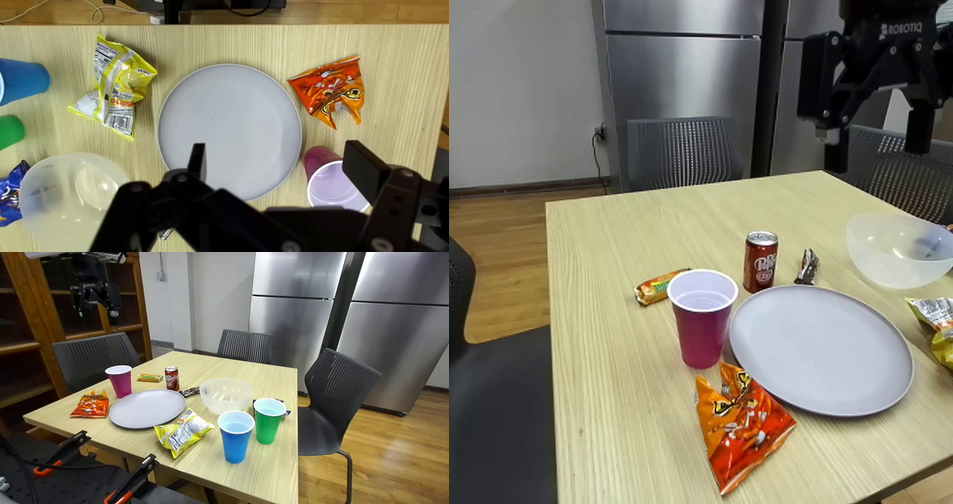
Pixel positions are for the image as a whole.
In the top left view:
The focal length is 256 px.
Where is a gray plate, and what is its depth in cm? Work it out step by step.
Pixel: (228, 123)
Opposite edges: (165, 99), (298, 155)
Size in pixels = √((298 - 165)² + (155 - 99)²) = 144 px
True size ≈ 26.3 cm
Depth = focal length × true size / size in pixels = 256 × 26.3 / 144 = 46.8 cm
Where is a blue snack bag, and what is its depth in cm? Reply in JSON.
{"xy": [10, 199], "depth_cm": 49.9}
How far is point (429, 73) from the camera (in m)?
0.43
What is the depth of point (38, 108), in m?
0.50
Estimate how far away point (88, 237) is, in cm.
50.6
